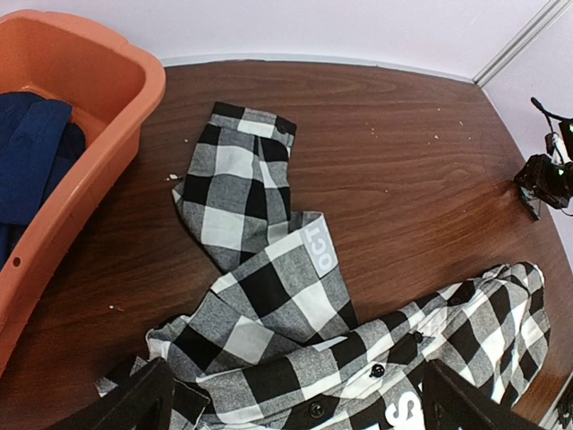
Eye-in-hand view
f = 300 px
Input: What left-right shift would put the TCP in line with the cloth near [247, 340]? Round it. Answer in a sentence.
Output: Seen from the wrist camera, the cloth near [247, 340] is offset from the fingertips by 4 centimeters to the left.
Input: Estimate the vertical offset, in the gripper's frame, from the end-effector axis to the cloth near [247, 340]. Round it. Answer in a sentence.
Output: The up/down move of the end effector in its own frame that lines it up with the cloth near [247, 340] is 11 centimeters down.
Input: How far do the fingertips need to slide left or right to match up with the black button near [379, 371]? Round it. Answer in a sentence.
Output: The lateral move that lines the hand up with the black button near [379, 371] is 7 centimeters to the right.
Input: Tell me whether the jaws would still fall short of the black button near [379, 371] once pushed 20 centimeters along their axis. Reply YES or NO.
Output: NO
